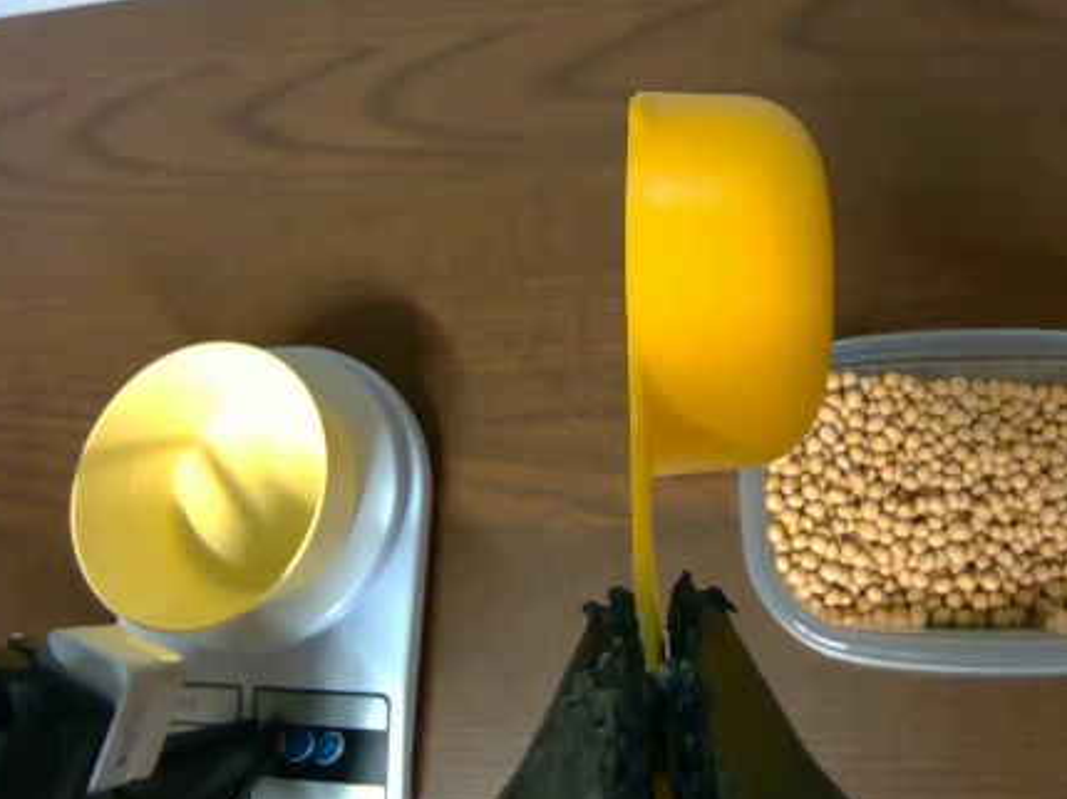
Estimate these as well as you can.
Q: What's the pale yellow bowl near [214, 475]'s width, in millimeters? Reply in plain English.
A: Something like 121 millimetres.
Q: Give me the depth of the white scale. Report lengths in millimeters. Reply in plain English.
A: 358 millimetres.
